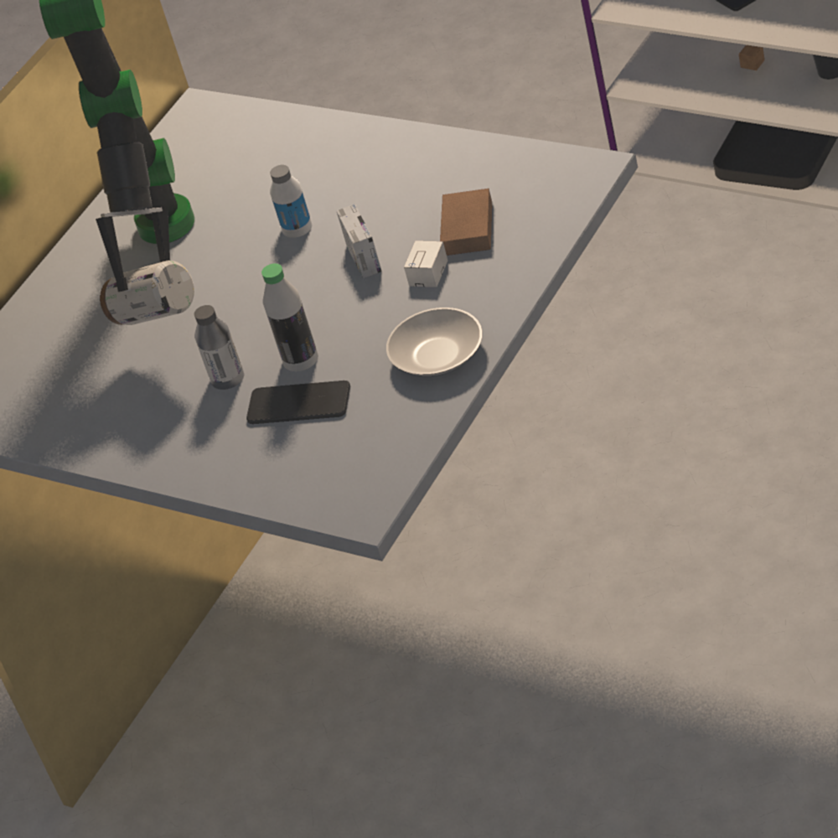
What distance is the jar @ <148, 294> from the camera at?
about 354 centimetres
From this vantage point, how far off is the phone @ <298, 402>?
about 354 centimetres
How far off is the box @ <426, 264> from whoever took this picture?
about 366 centimetres
